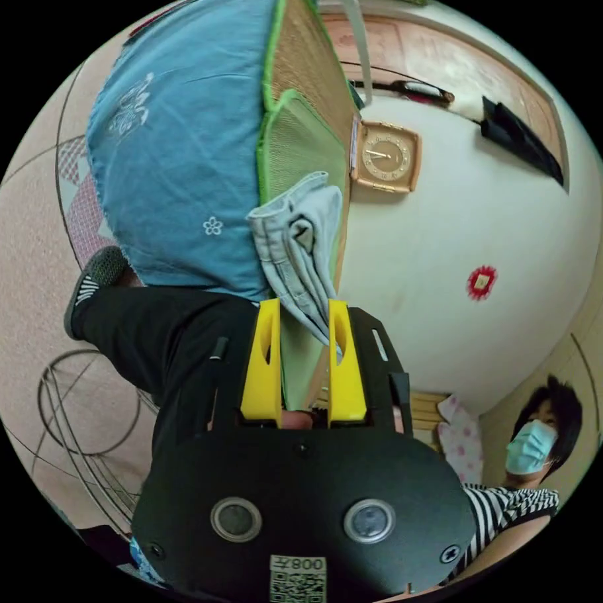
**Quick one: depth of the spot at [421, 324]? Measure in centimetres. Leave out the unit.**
153.9

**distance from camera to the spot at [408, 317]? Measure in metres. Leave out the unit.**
1.549

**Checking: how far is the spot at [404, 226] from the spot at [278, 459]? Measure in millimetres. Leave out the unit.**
1457

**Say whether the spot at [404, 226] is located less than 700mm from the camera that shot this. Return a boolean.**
false

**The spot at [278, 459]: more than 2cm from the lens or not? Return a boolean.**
true

